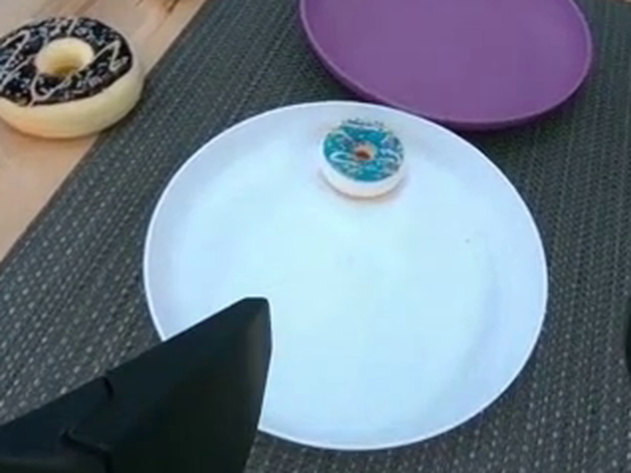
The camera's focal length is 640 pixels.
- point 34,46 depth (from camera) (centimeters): 37.8
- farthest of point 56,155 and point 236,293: point 56,155
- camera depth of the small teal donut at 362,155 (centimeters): 35.3
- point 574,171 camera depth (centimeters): 38.1
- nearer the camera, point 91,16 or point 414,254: point 414,254
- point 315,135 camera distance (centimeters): 36.5
